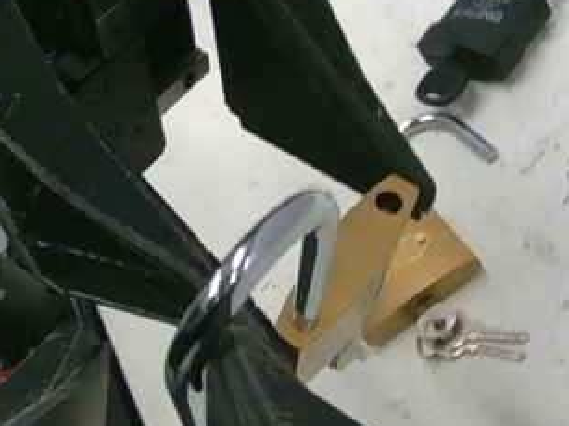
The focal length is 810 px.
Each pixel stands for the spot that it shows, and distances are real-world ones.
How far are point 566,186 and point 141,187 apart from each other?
272mm

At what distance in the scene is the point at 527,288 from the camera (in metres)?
0.388

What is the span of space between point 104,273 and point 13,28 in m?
0.079

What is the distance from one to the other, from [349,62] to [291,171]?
0.954ft

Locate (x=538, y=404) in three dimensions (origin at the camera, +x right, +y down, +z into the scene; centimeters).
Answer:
(10.6, 8.1, 35.6)

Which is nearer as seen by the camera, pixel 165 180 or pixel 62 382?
pixel 62 382

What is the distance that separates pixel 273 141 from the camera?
0.259m

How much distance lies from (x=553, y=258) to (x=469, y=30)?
0.141 m

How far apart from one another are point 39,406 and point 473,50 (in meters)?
0.393

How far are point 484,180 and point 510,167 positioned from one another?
1.4cm

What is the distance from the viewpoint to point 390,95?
1.663 ft

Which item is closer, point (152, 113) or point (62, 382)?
point (62, 382)

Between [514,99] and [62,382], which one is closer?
[62,382]

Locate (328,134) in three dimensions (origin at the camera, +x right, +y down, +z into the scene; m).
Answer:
(0.012, -0.023, 0.237)

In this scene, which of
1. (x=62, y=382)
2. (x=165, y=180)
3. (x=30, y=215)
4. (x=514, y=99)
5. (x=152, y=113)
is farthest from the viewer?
(x=165, y=180)

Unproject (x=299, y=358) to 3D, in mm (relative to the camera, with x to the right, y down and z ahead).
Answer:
(3, 37, 207)

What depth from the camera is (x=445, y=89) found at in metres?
0.455

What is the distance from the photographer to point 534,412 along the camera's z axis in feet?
1.164

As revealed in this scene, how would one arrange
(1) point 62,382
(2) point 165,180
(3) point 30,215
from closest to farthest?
(1) point 62,382, (3) point 30,215, (2) point 165,180

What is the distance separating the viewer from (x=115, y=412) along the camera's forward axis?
48.7 cm

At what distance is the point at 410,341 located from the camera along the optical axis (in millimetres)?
406

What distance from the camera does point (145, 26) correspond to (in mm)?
221

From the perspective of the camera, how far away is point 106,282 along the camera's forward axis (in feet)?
0.732
